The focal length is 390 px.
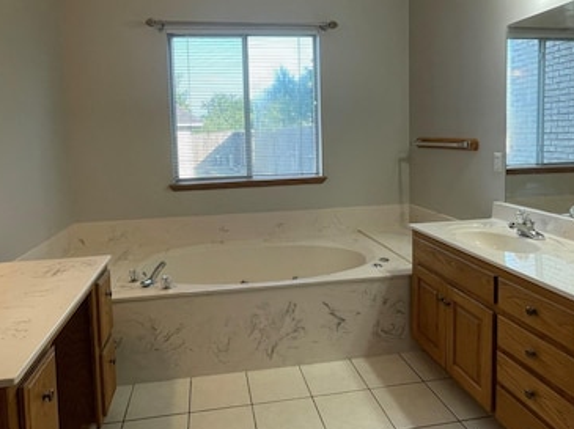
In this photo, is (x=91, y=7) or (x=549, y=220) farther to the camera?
(x=91, y=7)

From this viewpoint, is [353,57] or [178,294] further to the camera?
[353,57]

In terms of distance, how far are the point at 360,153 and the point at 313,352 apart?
5.14 ft

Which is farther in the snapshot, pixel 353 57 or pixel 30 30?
pixel 353 57

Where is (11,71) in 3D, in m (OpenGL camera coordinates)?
(-1.40, 0.73, -1.85)

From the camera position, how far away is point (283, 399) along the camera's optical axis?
2032 mm

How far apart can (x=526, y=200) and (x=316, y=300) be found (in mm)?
1219

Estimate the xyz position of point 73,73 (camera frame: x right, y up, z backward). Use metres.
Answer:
(-1.51, 1.01, -2.59)

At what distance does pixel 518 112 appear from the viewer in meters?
2.11

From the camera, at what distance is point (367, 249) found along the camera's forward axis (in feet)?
9.26

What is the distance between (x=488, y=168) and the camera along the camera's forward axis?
7.67 ft

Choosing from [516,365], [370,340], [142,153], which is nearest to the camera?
[516,365]

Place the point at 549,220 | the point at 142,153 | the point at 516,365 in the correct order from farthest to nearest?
the point at 142,153
the point at 549,220
the point at 516,365

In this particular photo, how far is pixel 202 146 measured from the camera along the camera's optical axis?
2.92 metres

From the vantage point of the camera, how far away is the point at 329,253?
9.74 feet

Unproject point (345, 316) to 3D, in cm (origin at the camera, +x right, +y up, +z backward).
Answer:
(32, -55, -233)

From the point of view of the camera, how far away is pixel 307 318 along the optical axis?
229cm

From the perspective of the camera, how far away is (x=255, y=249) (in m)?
2.98

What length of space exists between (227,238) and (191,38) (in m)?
1.52

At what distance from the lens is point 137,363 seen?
2.14 meters

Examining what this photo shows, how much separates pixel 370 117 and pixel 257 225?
1.24 m

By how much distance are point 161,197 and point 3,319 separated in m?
1.78

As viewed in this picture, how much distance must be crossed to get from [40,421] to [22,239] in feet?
4.27
